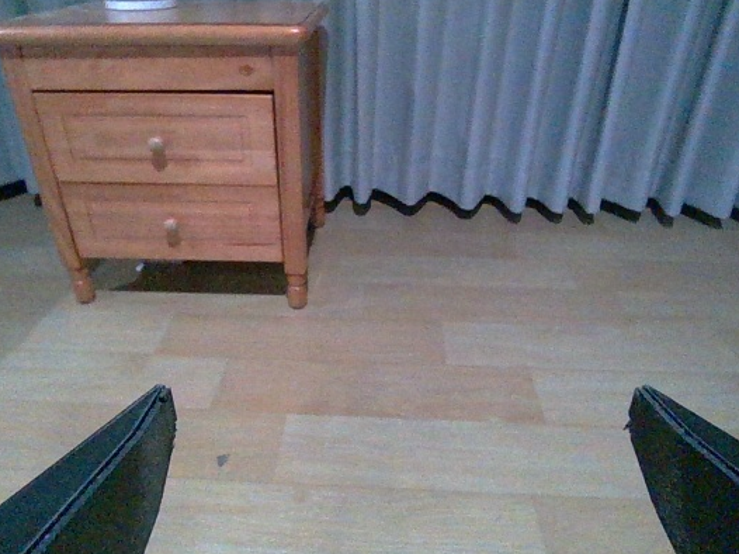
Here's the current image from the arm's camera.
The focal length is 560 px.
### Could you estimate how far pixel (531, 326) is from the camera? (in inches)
41.5

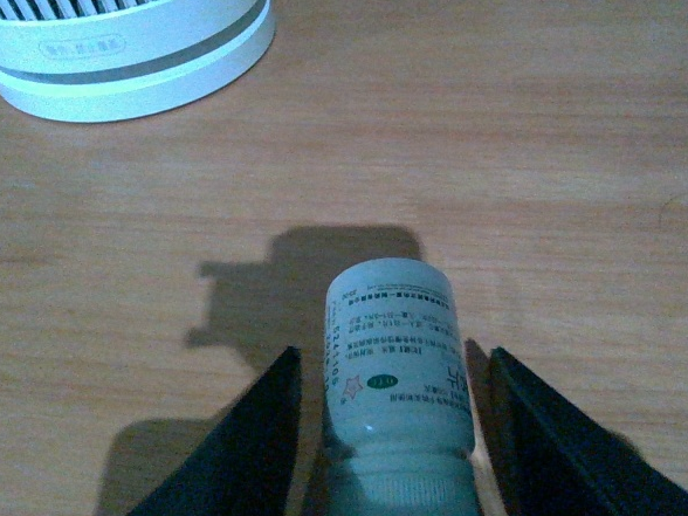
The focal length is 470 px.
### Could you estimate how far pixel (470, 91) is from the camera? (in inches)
7.4

